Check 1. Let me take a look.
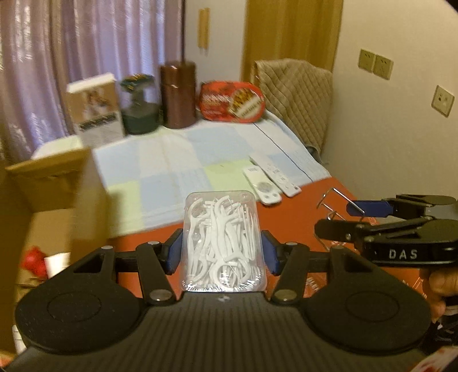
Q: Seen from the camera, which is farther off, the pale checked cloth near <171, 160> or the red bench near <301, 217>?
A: the pale checked cloth
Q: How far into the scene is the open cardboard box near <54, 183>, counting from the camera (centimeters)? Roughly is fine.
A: 31 centimeters
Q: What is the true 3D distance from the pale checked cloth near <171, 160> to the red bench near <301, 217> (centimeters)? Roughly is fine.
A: 32 centimeters
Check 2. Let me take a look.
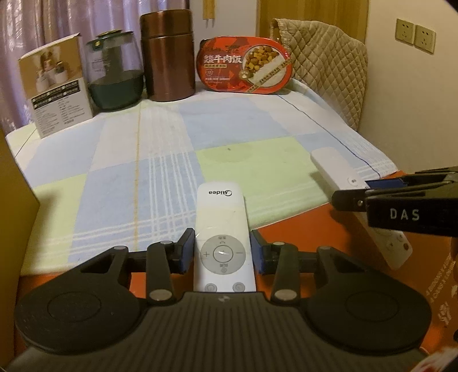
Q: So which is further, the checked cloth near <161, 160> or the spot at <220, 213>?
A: the checked cloth near <161, 160>
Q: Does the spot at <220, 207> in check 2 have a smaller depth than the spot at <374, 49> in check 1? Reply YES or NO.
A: YES
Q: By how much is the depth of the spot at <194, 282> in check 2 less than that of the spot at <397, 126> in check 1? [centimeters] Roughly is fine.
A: 51 centimeters
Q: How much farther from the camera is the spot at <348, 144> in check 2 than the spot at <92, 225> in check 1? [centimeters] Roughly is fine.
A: 5 centimeters
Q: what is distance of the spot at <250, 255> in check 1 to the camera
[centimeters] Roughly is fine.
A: 13 centimeters
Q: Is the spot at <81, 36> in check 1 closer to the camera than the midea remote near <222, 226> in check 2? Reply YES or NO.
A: NO
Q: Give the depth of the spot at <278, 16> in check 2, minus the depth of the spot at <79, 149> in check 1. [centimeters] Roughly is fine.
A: 15 centimeters
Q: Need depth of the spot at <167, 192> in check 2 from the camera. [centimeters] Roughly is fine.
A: 22 centimeters
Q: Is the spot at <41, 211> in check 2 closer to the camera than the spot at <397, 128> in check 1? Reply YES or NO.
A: YES
